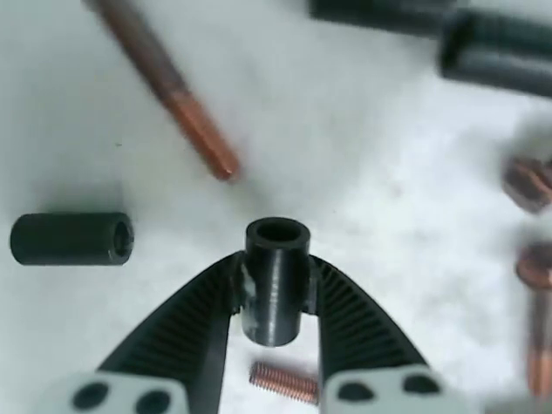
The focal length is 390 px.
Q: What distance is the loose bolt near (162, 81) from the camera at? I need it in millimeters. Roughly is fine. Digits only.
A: 105
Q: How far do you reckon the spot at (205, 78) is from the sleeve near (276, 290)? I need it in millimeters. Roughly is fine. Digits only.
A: 63
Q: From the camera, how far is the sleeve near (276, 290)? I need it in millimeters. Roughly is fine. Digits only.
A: 108
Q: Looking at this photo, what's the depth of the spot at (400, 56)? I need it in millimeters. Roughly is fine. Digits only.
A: 107
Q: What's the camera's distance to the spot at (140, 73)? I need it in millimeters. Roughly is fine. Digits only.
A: 106
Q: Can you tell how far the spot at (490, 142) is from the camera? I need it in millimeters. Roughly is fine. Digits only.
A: 114
